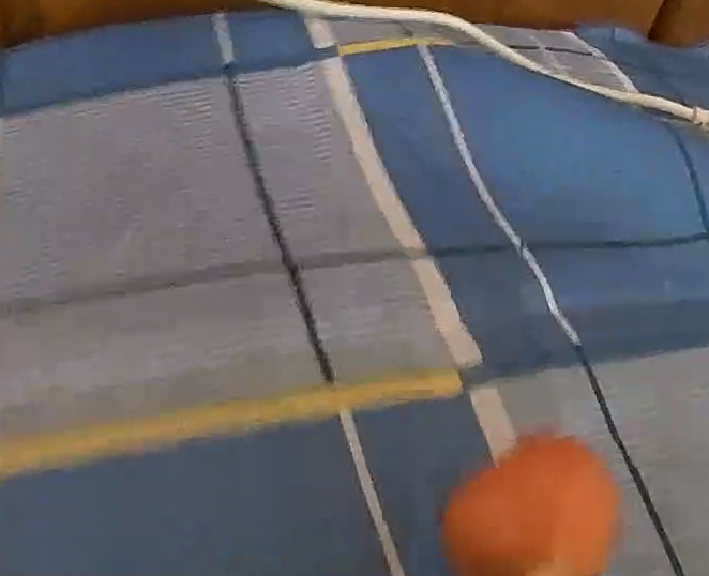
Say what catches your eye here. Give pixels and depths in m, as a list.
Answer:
- smooth round orange fruit (530, 519): 0.120 m

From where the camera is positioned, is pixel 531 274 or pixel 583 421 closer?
pixel 583 421

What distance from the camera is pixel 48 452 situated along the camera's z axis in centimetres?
14.5

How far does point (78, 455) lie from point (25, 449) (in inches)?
0.57

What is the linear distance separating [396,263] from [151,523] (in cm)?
10.8

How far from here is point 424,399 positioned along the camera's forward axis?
0.17 metres

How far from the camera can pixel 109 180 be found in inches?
8.34

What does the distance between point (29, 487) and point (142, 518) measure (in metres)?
0.03

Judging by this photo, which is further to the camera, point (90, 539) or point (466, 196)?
point (466, 196)

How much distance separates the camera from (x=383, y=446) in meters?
0.16

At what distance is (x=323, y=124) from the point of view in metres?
0.24

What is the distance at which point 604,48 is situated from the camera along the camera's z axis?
1.168 ft

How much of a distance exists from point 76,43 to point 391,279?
18.3 centimetres

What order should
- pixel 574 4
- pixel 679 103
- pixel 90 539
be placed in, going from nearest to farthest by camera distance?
pixel 90 539 < pixel 679 103 < pixel 574 4

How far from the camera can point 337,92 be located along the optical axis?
254 millimetres

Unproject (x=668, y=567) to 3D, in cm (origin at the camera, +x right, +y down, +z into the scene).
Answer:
(8.6, 7.2, 15.2)

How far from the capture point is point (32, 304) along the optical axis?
174mm

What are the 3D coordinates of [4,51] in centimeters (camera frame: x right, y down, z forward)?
(-15.3, -11.6, 25.4)
